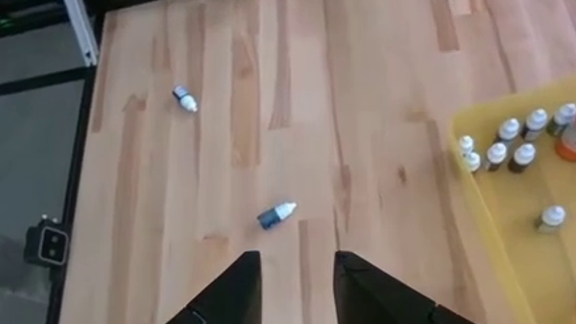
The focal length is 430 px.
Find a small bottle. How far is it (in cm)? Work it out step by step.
Pixel: (537, 119)
Edges: (523, 138), (544, 112)
Apparent span = sqrt((544 - 523)^2 + (138 - 112)^2) = 33 px
Actual span ≈ 3.6 cm
Depth = focal length * actual span / apparent span = 430 * 3.6 / 33 = 46.9 cm
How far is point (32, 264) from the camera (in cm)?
54.3
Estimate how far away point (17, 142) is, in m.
1.869
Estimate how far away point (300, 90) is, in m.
0.584
